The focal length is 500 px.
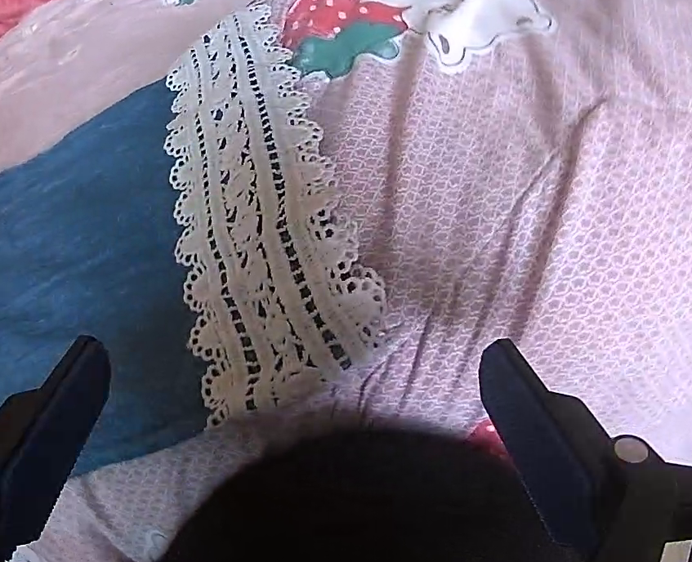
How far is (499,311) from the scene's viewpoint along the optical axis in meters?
0.151

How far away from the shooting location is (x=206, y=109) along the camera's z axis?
210mm

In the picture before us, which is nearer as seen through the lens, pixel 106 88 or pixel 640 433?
pixel 640 433

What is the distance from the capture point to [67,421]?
82 millimetres

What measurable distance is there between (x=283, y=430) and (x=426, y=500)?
0.180 ft

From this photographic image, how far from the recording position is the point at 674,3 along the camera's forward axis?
0.156 m

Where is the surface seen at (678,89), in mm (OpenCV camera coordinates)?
(125, -64, 146)

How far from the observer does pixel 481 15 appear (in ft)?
0.659

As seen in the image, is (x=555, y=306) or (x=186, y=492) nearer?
(x=555, y=306)

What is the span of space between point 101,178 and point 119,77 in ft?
0.557

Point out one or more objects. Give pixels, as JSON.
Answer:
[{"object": "white lace hem", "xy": [267, 212]}]

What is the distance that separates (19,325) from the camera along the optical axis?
190 millimetres

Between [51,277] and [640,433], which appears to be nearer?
[640,433]

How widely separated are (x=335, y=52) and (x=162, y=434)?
178mm

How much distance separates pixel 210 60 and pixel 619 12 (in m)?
0.199

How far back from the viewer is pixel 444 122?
173mm

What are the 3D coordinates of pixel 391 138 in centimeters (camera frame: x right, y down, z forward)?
(1.7, -5.1, 17.7)

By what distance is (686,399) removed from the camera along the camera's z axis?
0.439 ft
